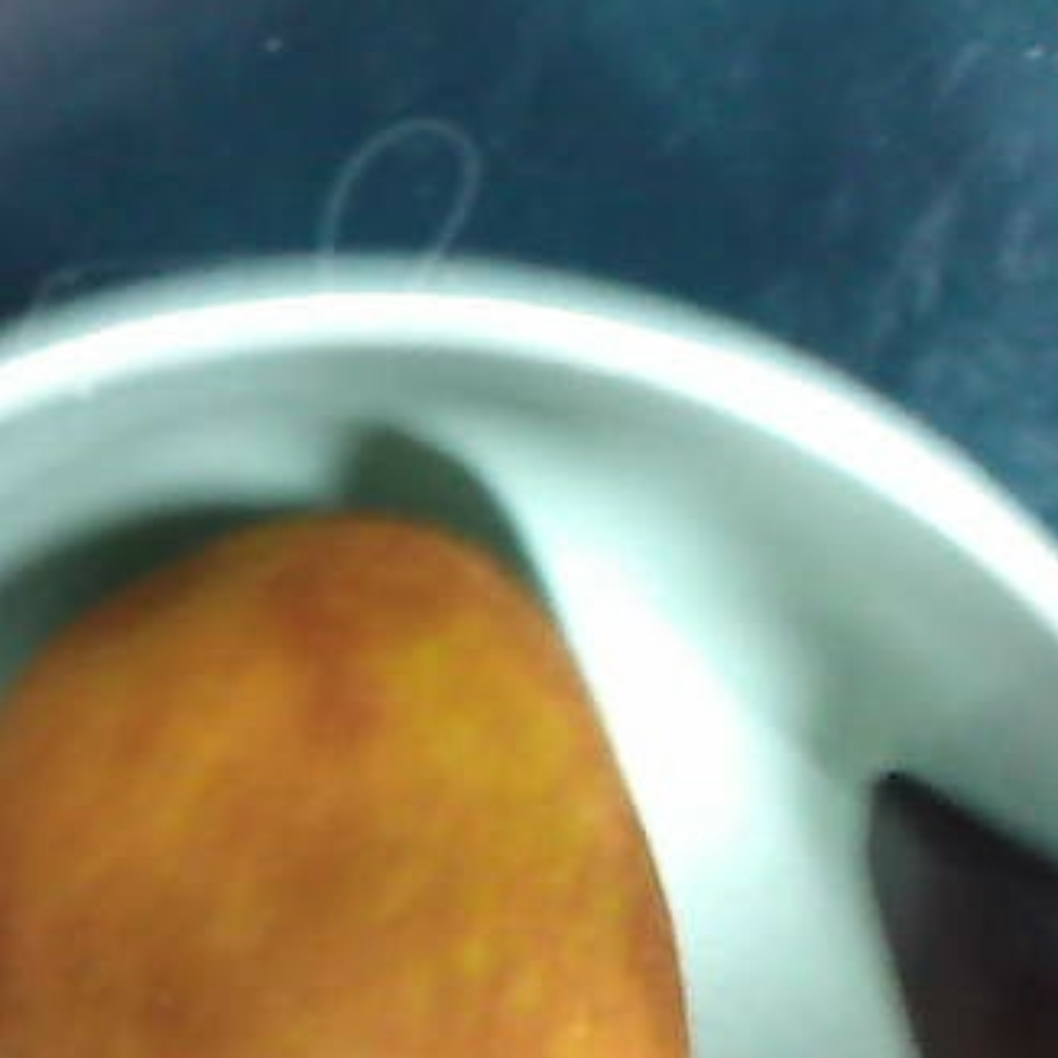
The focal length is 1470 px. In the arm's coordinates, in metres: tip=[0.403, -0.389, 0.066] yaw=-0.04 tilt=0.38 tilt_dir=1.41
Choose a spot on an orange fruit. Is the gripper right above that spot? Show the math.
Orange fruit: pixel (313, 894)
Going straight down, the gripper lands at: (396, 823)
Gap right in the image ≈ -0.007 m
Gap up in the image ≈ -0.001 m
Image right, in the arm's axes = (cos(yaw), sin(yaw)) = (cos(-0.04), sin(-0.04)) = (0.999, -0.040)
Image up, in the arm's axes = (-sin(yaw), cos(yaw)) = (0.040, 0.999)
Move = gap right · image right + gap up · image up = -0.007 · (0.999, -0.040) + (-0.001) · (0.040, 0.999) = (-0.007, -0.001) m
Goal = tip + move = (0.403, -0.389) + (-0.007, -0.001) = (0.396, -0.390) m
Distance to move = √((-0.007)² + (-0.001)²) = 0.007 m
Lined up (within 0.02 m)? 0.007 < 0.02, so yes
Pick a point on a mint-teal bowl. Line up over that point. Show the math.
Mint-teal bowl: pixel (394, 322)
Going straight down, the gripper lands at: (396, 823)
Gap right in the image ≈ 0.000 m
Gap up in the image ≈ 0.042 m
Image right, in the arm's axes = (cos(yaw), sin(yaw)) = (cos(-0.04), sin(-0.04)) = (0.999, -0.040)
Image up, in the arm's axes = (-sin(yaw), cos(yaw)) = (0.040, 0.999)
Move = gap right · image right + gap up · image up = 0.000 · (0.999, -0.040) + 0.042 · (0.040, 0.999) = (0.002, 0.042) m
Goal = tip + move = (0.403, -0.389) + (0.002, 0.042) = (0.405, -0.347) m
Distance to move = √(0.002² + 0.042²) = 0.042 m
Lined up already (within 0.02 m)? 0.042 ≥ 0.02, so no
